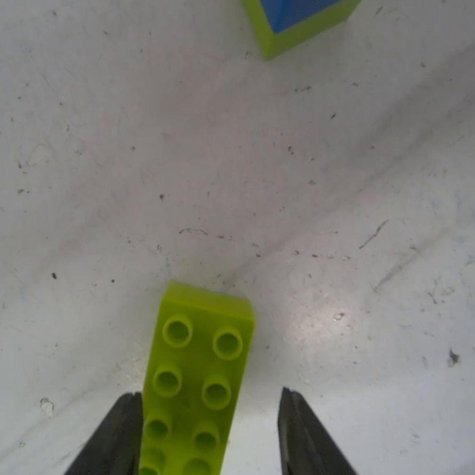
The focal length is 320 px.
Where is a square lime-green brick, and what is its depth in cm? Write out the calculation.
Position in the image: (205, 322)
Endpoints: (145, 382), (236, 403)
Size in pixels = √((236 - 145)² + (403 - 382)²) = 93 px
True size ≈ 2.9 cm
Depth = focal length · true size / size in pixels = 320 · 2.9 / 93 = 10.0 cm
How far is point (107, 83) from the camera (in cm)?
11.2
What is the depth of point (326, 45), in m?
0.107
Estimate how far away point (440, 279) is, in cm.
11.4
